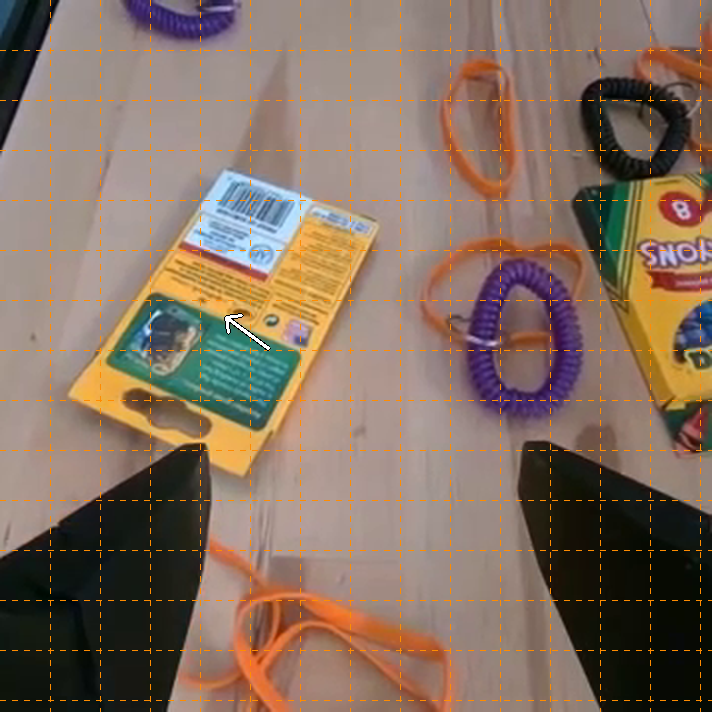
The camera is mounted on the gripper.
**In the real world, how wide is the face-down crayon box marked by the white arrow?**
About 7.1 cm

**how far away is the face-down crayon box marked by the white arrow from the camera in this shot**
About 23.7 cm

